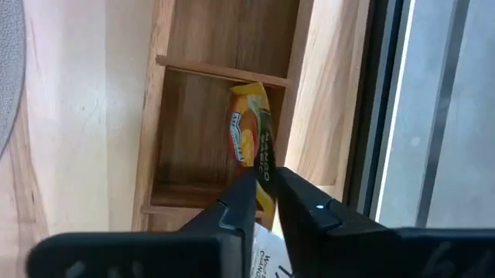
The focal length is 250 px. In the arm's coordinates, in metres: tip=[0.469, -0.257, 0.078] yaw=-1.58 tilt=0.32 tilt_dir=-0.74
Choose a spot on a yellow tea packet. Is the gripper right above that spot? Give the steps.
Yellow tea packet: pixel (249, 127)
Spot straight below the gripper: (268, 179)
Error right in the image ≈ -0.004 m
Error up in the image ≈ 0.021 m
Image right, in the arm's axes = (cos(yaw), sin(yaw)) = (cos(-1.58), sin(-1.58)) = (-0.009, -1.000)
Image up, in the arm's axes = (-sin(yaw), cos(yaw)) = (1.000, -0.009)
Move = error right × image right + error up × image up = -0.004 × (-0.009, -1.000) + 0.021 × (1.000, -0.009) = (0.021, 0.004) m
Target = tip + move = (0.469, -0.257) + (0.021, 0.004) = (0.490, -0.253) m
Distance to move = √(0.021² + 0.004²) = 0.021 m
Lined up (within 0.02 m)? 0.021 ≥ 0.02, so no
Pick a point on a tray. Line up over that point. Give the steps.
Tray: pixel (182, 116)
Spot straight below the gripper: (268, 179)
Error right in the image ≈ -0.039 m
Error up in the image ≈ 0.026 m
Image right, in the arm's axes = (cos(yaw), sin(yaw)) = (cos(-1.58), sin(-1.58)) = (-0.009, -1.000)
Image up, in the arm's axes = (-sin(yaw), cos(yaw)) = (1.000, -0.009)
Move = error right × image right + error up × image up = -0.039 × (-0.009, -1.000) + 0.026 × (1.000, -0.009) = (0.026, 0.039) m
Target = tip + move = (0.469, -0.257) + (0.026, 0.039) = (0.495, -0.218) m
Distance to move = √(0.026² + 0.039²) = 0.047 m
Lined up to begin with (within 0.02 m)? 0.047 ≥ 0.02, so no
